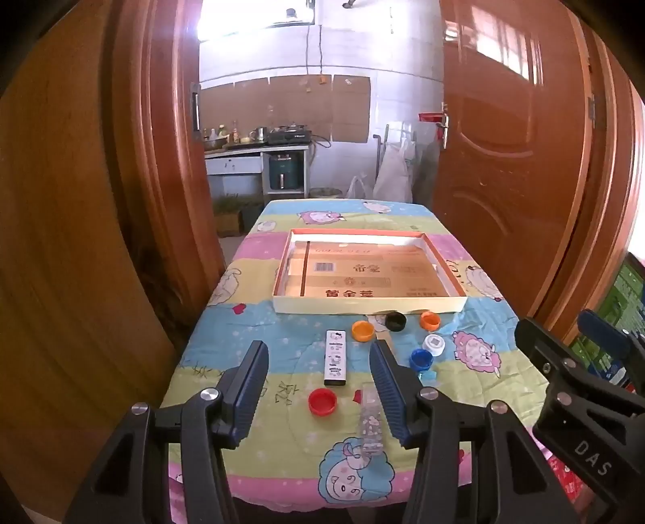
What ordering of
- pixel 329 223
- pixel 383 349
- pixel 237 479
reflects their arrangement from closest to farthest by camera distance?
pixel 383 349 < pixel 237 479 < pixel 329 223

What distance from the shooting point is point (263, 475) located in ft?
0.589

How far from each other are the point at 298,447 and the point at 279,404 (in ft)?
0.179

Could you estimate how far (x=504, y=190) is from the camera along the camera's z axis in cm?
62.0

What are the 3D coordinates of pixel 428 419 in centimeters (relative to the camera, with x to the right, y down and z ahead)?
(3.5, 4.5, 6.6)

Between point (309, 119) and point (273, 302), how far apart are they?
2122mm

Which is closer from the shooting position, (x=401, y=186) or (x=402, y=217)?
(x=402, y=217)

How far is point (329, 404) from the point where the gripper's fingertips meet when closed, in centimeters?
15.1

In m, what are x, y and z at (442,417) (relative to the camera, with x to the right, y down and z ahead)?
(0.038, 0.042, 0.062)

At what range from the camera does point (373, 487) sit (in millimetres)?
168

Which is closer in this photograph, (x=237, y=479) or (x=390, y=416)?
(x=390, y=416)

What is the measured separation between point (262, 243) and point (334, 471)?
46.7cm

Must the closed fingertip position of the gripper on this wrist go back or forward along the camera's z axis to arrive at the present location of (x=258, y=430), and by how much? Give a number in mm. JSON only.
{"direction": "forward", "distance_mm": 88}

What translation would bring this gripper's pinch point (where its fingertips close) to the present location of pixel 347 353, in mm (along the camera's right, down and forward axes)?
(34, 57, 175)

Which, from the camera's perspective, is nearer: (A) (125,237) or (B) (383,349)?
(B) (383,349)

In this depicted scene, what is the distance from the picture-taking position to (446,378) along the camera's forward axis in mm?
264

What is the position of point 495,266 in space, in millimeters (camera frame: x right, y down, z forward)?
(615, -54, 714)

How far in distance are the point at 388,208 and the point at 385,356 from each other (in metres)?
0.724

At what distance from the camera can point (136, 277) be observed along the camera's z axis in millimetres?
226

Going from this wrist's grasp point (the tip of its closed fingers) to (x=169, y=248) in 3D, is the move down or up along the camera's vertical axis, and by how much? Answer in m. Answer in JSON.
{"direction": "up", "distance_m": 0.081}

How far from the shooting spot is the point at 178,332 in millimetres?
311

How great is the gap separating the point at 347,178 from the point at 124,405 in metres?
2.272

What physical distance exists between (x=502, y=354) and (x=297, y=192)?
182.4 cm

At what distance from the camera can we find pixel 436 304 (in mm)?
348

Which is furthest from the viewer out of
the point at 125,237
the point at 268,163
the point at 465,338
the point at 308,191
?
the point at 308,191

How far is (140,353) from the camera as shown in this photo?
0.223m

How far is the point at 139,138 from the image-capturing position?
199mm
